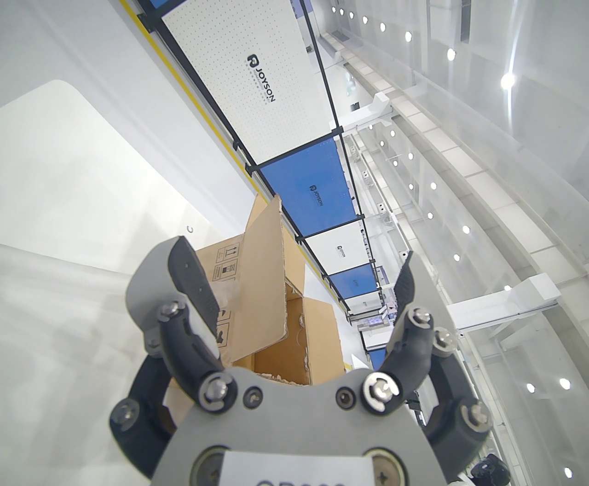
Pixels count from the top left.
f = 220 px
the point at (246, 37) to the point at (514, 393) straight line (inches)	350.6
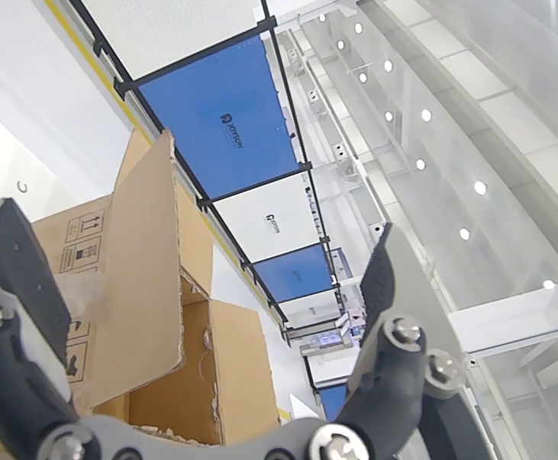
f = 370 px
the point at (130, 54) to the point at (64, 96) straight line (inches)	30.5
